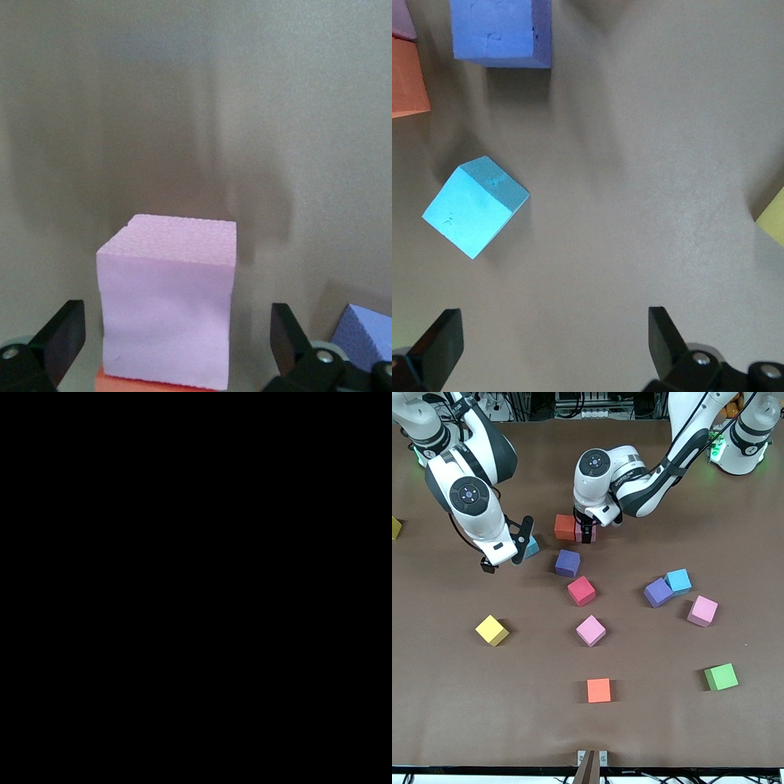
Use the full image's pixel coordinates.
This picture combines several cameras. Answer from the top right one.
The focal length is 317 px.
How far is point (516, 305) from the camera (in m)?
0.352
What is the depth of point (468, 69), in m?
0.290
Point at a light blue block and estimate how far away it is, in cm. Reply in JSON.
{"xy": [475, 207], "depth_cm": 26.0}
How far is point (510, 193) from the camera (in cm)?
28.1
